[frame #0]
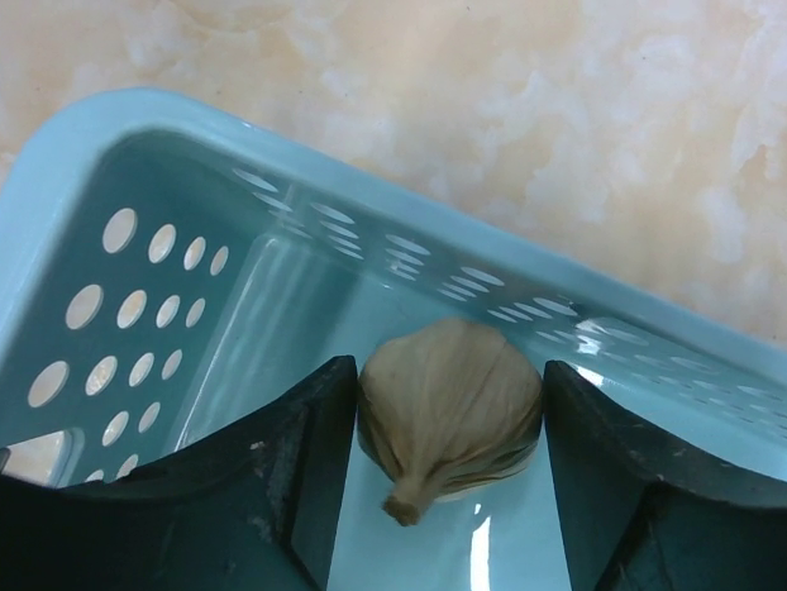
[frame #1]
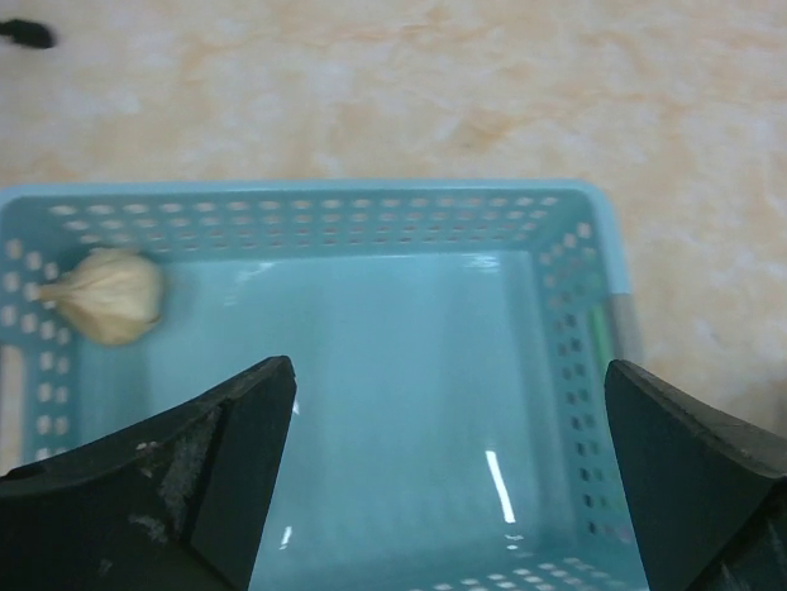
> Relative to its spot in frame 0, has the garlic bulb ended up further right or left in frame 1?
Left.
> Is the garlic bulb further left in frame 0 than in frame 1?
No.
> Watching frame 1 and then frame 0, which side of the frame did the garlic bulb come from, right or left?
Left.
